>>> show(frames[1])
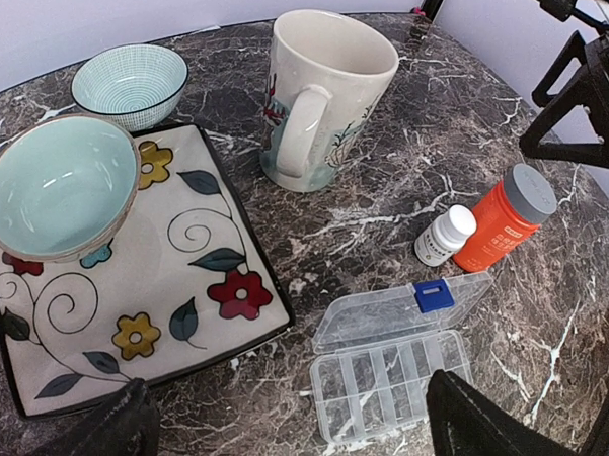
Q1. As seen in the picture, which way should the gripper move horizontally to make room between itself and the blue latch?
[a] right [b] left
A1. [b] left

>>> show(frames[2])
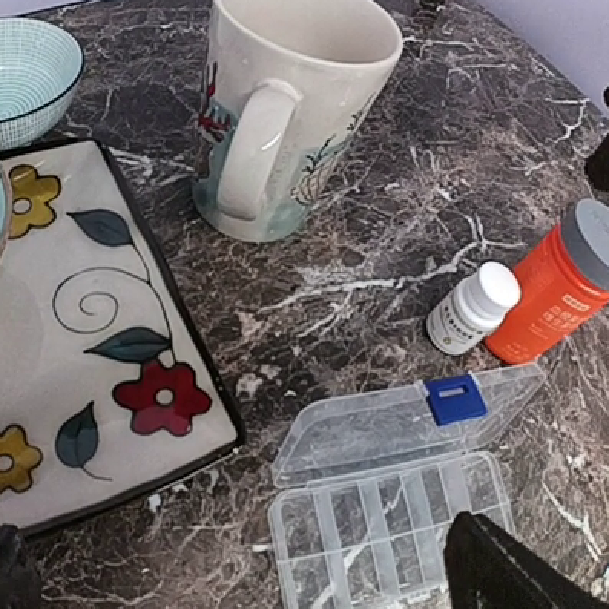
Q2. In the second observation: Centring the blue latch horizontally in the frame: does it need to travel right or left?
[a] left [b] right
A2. [a] left

